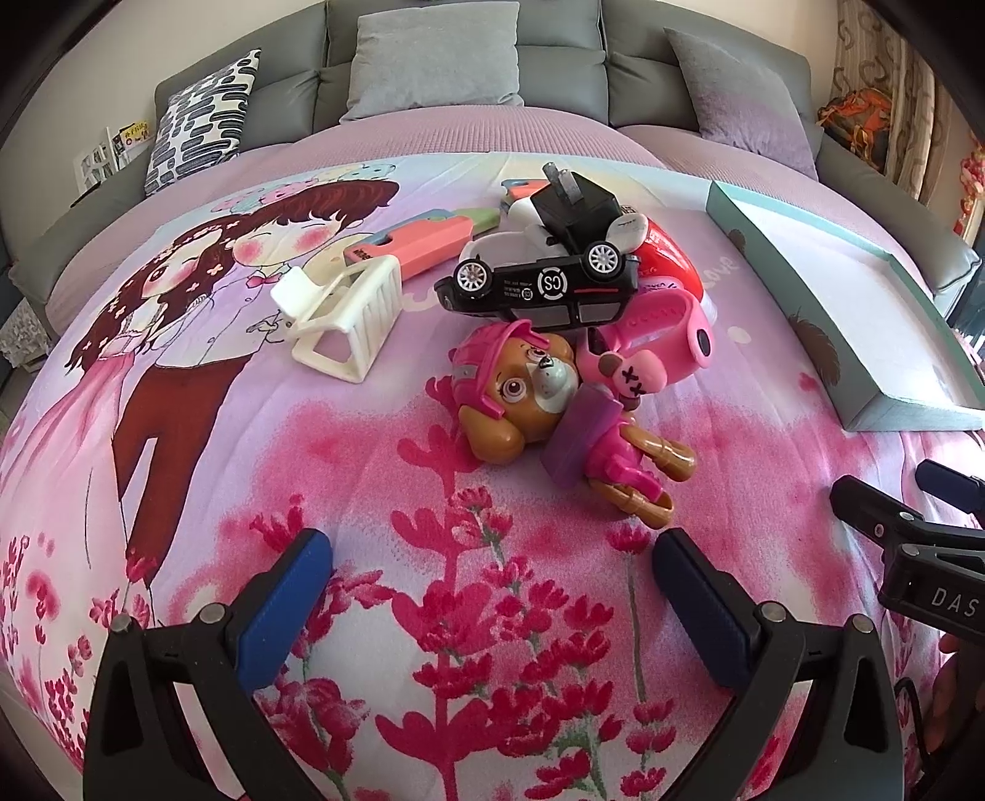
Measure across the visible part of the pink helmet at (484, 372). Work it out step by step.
Real size ≈ 2.9 cm
Edges: (463, 405), (520, 319)
Apparent size = √((520 − 463)² + (405 − 319)²) = 103 px
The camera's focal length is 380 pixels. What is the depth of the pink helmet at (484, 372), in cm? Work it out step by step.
Depth = focal length × real size ÷ apparent size = 380 × 2.9 ÷ 103 = 10.7 cm
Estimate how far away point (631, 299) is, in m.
0.112
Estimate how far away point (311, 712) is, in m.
0.072
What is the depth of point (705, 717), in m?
0.069
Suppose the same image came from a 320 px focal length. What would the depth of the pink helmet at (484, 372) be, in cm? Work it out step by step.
Depth = focal length × real size ÷ apparent size = 320 × 2.9 ÷ 103 = 9.0 cm
